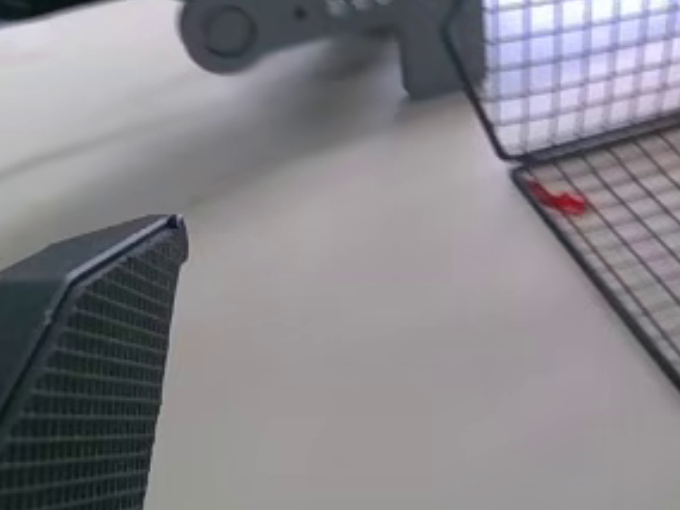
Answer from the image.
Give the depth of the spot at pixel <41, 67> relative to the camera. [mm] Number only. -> 539
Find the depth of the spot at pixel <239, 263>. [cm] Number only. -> 36.9
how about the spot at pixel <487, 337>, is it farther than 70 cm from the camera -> nope
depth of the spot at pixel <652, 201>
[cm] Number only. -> 36.1
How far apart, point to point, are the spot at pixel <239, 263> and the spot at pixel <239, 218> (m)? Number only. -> 0.031
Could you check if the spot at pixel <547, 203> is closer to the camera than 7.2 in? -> nope
